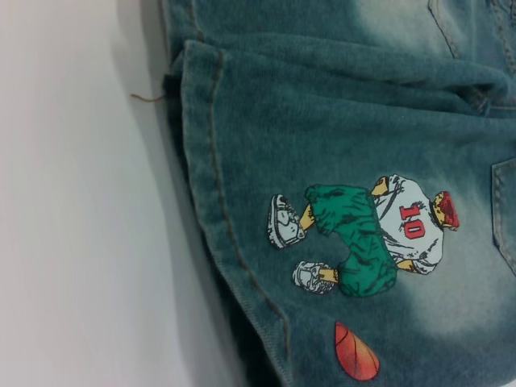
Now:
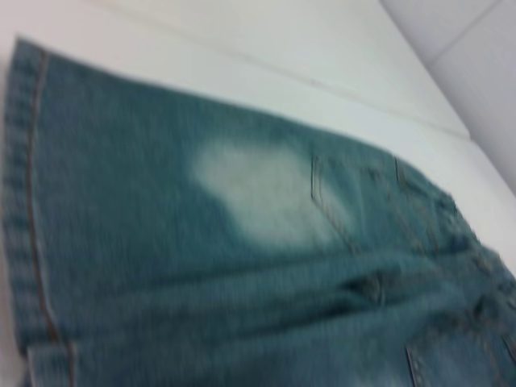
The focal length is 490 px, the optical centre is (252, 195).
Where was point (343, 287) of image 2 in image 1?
[450, 91]
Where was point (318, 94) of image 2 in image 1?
out of view
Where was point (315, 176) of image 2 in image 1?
out of view
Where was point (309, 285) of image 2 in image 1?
[423, 73]
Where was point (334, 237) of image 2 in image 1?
[444, 51]
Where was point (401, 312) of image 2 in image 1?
[500, 126]
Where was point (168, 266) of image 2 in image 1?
[296, 23]
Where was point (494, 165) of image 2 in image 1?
out of view
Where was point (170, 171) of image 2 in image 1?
out of view
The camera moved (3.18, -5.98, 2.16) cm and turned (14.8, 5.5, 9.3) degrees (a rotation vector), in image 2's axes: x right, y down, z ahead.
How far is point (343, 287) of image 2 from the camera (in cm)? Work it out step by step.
Same point in image 1: (450, 91)
Lens distortion: small
Corrected for the turn = (450, 91) rotated by (-14.8, -5.5, -9.3) degrees = (384, 195)
Shift in y = 195 − 287 = -92 px
Pixels from centre = 195 − 195 = 0 px
Depth = (focal length × move down − pixels from centre × move ahead) / shift = (490 × (-5.98) − 0 × 2.16) / (-92) = (-2930.2 − 0) / (-92) = -2930.2 / (-92) = 31.8 cm
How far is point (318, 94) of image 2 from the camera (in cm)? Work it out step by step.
Same point in image 1: out of view, so can't triangulate
Depth ≈ 53.8 cm
